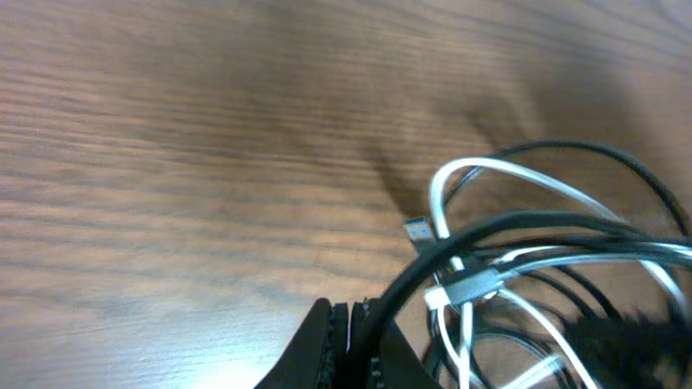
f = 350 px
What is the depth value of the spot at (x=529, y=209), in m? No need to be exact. 0.28 meters
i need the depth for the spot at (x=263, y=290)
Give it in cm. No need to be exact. 21 centimeters
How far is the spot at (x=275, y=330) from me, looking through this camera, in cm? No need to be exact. 21 centimeters
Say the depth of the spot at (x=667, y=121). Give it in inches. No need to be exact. 13 inches
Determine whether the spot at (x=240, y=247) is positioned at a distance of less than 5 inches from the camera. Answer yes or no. No
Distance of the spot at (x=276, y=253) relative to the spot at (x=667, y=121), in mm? 395 millimeters
